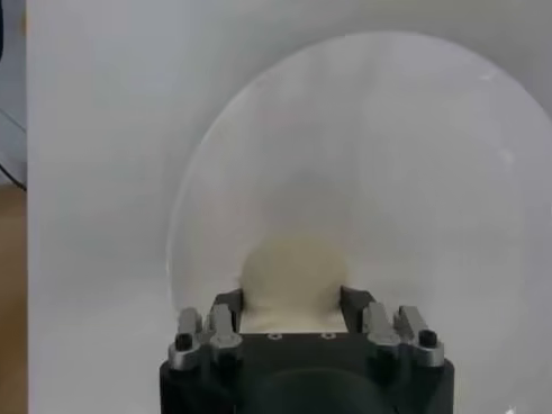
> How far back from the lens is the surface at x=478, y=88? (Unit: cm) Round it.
26 cm.
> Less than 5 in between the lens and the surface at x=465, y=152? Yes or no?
No.
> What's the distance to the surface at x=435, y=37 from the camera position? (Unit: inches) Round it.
10 in.
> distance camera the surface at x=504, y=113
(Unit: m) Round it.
0.27 m.
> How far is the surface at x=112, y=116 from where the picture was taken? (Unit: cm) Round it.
25 cm.
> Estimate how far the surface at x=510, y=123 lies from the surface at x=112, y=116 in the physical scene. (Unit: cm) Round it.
28 cm.
